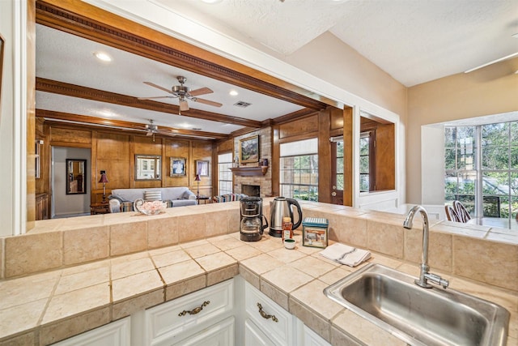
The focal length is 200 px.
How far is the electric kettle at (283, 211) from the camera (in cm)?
154.2
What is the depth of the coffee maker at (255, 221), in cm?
144.3
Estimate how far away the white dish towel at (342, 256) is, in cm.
115.6
